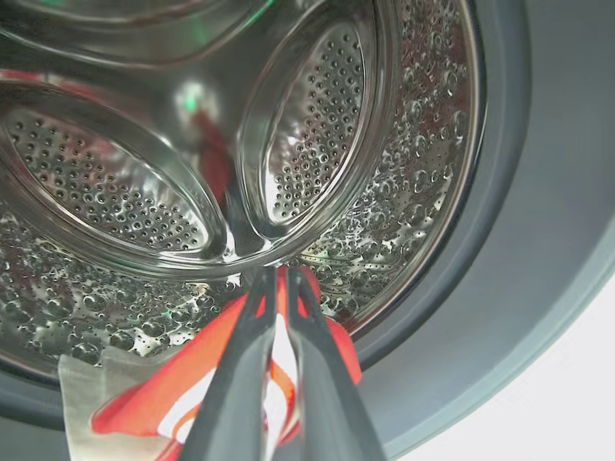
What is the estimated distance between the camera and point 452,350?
168mm

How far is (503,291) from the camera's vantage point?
0.483ft

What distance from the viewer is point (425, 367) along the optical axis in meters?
0.177

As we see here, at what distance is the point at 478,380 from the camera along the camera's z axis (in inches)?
6.19

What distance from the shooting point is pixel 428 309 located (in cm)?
18.3

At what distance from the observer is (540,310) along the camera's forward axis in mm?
135

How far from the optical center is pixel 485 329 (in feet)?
0.511

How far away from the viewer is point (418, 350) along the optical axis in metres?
0.181

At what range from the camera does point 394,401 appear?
18.0cm
